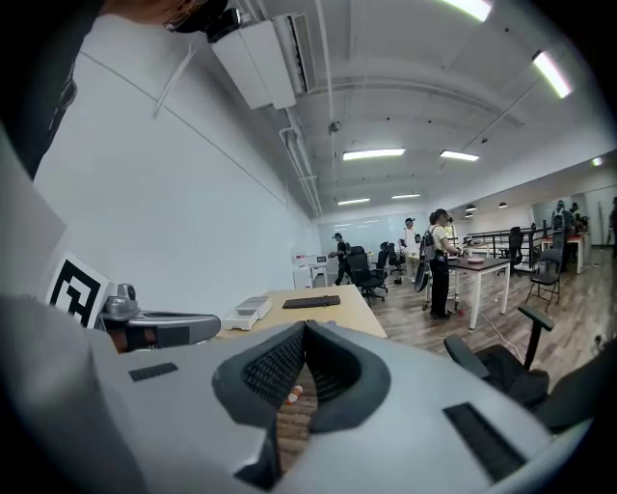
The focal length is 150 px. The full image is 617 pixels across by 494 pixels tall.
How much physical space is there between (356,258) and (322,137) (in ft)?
8.84

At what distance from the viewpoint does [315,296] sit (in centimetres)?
125.6

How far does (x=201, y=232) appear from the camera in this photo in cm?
79.7

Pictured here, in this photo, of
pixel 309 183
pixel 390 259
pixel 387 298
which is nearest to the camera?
pixel 387 298

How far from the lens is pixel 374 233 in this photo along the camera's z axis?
16.378 feet

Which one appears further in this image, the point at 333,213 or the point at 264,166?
the point at 333,213

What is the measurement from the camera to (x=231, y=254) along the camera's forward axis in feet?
3.58

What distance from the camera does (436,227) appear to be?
1.51 m

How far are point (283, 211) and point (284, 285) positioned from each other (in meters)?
1.30

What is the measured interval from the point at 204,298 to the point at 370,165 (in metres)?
5.03

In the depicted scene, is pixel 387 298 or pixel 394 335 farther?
pixel 387 298

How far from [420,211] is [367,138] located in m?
3.59

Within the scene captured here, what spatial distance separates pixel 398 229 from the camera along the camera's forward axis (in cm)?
478.7

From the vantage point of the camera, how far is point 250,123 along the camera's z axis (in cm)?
148.4

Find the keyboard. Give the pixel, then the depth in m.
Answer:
[310, 302], 1.061 m

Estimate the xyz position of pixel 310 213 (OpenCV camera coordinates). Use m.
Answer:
(0.104, -1.350, 5.453)

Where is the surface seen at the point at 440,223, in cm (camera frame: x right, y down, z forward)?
(176.1, -34.5, 154.3)

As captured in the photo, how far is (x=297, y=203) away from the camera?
3879 millimetres
